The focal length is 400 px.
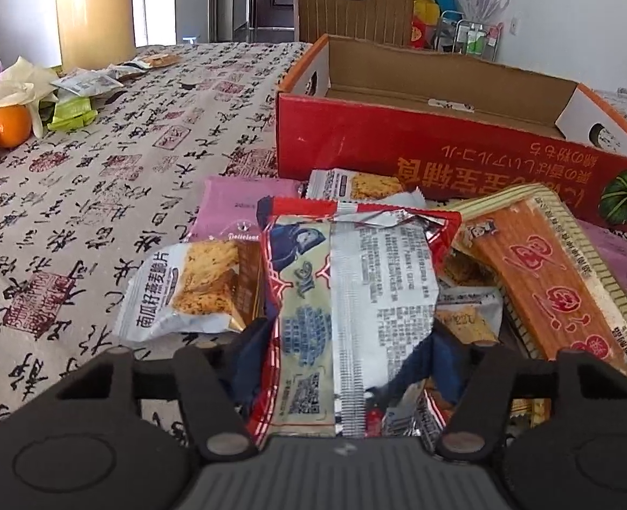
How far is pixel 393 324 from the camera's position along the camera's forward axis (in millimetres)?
137

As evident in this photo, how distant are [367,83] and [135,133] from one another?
0.879 feet

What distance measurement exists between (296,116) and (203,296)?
5.60 inches

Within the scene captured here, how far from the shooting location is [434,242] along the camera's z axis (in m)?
0.155

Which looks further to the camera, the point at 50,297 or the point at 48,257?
the point at 48,257

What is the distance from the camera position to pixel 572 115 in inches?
15.40

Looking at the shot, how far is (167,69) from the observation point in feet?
1.731

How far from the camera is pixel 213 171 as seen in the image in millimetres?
307

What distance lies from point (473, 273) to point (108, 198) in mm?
256

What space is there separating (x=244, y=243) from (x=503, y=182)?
0.186 metres

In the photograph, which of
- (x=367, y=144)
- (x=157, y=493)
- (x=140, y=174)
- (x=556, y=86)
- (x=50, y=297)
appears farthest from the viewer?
(x=556, y=86)

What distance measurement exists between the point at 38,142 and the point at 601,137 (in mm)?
598

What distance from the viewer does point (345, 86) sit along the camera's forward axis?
0.449 metres

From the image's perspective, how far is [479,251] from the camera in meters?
0.200

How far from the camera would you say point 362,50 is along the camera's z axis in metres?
0.418

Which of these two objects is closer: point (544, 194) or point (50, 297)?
point (50, 297)

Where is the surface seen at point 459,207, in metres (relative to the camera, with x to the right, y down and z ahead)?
(0.087, -0.028, 0.229)

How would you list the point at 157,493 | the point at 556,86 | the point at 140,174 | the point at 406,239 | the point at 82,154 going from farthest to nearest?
the point at 556,86
the point at 82,154
the point at 140,174
the point at 406,239
the point at 157,493

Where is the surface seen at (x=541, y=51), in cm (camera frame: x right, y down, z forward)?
(93.8, -84.0, 132.7)

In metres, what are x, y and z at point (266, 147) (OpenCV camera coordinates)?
(-0.042, -0.092, 0.339)

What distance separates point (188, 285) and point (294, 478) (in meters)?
0.150

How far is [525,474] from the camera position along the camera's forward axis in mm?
48
